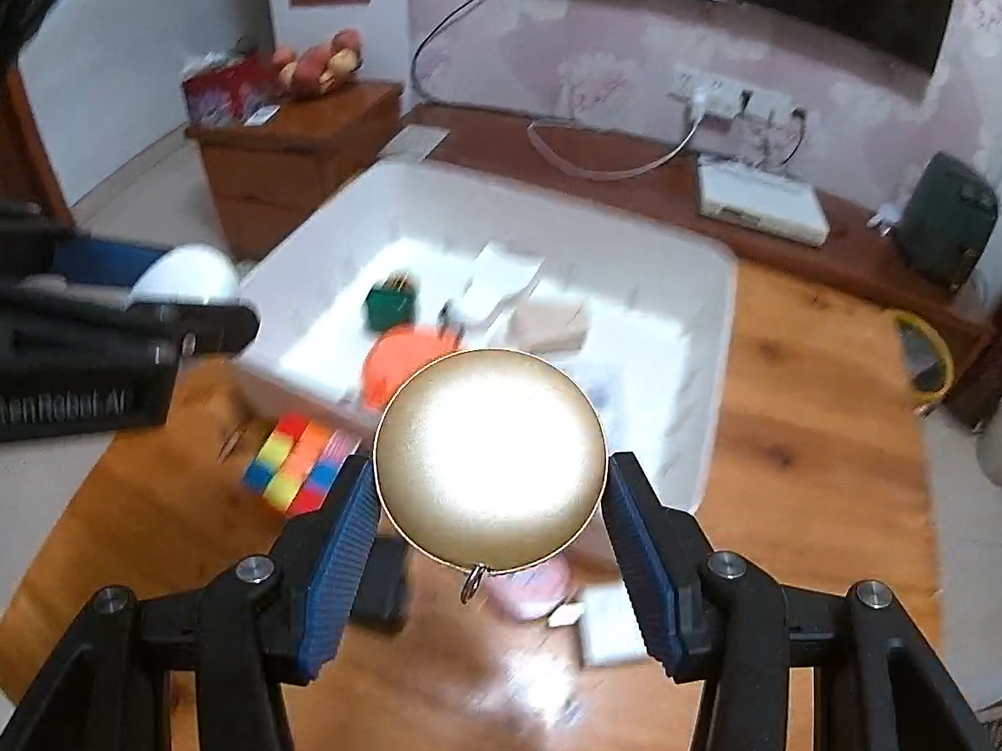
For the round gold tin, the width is 51 millimeters.
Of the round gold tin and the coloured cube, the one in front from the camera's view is the round gold tin.
